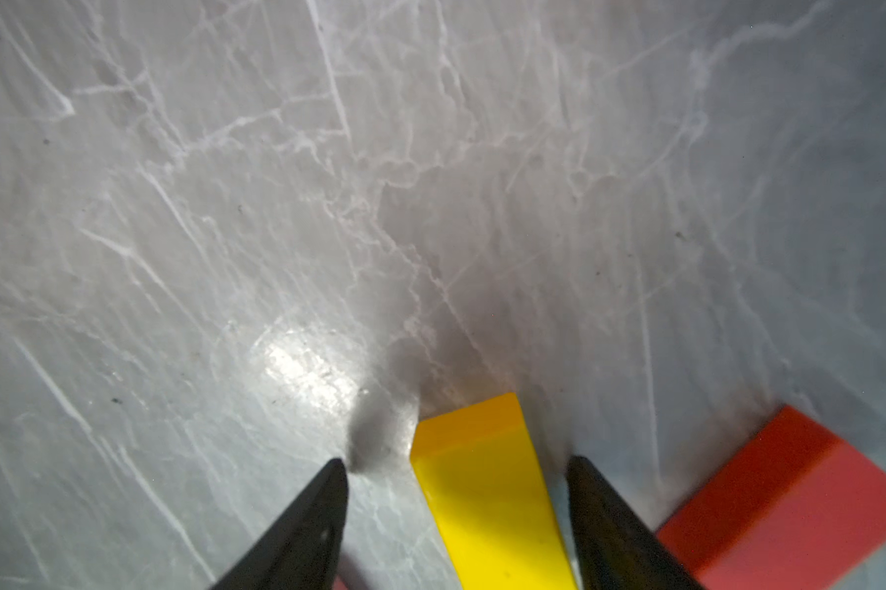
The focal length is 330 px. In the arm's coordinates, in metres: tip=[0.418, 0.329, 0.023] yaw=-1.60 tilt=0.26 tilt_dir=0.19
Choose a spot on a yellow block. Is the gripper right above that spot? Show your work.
Yellow block: pixel (487, 490)
Going straight down, the gripper lands at: (454, 475)
Offset right in the image ≈ 0.009 m
Offset up in the image ≈ 0.005 m (measured in the arm's xy plane; from this camera angle, the point appears below the landing spot)
Image right, in the arm's axes = (cos(yaw), sin(yaw)) = (cos(-1.60), sin(-1.60)) = (-0.029, -1.000)
Image up, in the arm's axes = (-sin(yaw), cos(yaw)) = (1.000, -0.029)
Move = offset right × image right + offset up × image up = 0.009 × (-0.029, -1.000) + 0.005 × (1.000, -0.029) = (0.005, -0.009) m
Goal = tip + move = (0.418, 0.329) + (0.005, -0.009) = (0.423, 0.320) m
Length of the move = √(0.005² + (-0.009)²) = 0.010 m
Lined up (within 0.02 m)? 0.010 < 0.02, so yes
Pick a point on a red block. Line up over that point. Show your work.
Red block: pixel (785, 500)
Going straight down, the gripper lands at: (454, 475)
Offset right in the image ≈ 0.080 m
Offset up in the image ≈ 0.005 m (measured in the arm's xy plane; from this camera angle, the point appears below the landing spot)
Image right, in the arm's axes = (cos(yaw), sin(yaw)) = (cos(-1.60), sin(-1.60)) = (-0.029, -1.000)
Image up, in the arm's axes = (-sin(yaw), cos(yaw)) = (1.000, -0.029)
Move = offset right × image right + offset up × image up = 0.080 × (-0.029, -1.000) + 0.005 × (1.000, -0.029) = (0.003, -0.080) m
Goal = tip + move = (0.418, 0.329) + (0.003, -0.080) = (0.421, 0.249) m
Length of the move = √(0.003² + (-0.080)²) = 0.080 m
Lined up to begin with (within 0.02 m)? 0.080 ≥ 0.02, so no
